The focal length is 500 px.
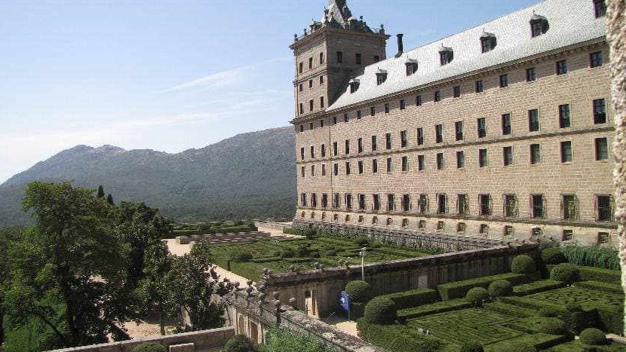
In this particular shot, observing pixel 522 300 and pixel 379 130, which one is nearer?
pixel 522 300

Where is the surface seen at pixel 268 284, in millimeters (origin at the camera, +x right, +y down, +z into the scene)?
(-1951, 4806, 22160)

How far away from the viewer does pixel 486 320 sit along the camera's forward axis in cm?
2057

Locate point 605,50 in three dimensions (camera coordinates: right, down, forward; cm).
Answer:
(1633, -704, 2815)

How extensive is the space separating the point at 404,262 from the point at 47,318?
17131 mm

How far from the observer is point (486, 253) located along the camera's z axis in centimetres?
2753

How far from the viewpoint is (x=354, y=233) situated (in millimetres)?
45800

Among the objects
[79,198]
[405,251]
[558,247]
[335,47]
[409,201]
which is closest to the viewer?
[79,198]

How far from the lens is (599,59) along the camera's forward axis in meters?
28.8

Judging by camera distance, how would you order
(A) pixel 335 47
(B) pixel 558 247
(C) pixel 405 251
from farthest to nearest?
(A) pixel 335 47
(C) pixel 405 251
(B) pixel 558 247

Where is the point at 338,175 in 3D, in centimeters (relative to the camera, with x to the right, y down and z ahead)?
(269, -8, 5337)

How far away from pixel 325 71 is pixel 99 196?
27.1 metres

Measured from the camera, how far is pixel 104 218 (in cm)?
2146

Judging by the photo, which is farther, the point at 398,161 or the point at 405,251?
the point at 398,161

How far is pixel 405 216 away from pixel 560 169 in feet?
49.7

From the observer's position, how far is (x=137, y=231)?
26596 millimetres

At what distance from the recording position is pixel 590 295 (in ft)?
74.4

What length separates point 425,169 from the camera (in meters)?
41.9

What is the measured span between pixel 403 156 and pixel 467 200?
26.9ft

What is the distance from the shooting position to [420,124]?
4200cm

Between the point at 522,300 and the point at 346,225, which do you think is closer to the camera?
the point at 522,300

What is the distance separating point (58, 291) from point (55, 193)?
149 inches

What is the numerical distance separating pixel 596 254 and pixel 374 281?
11985mm
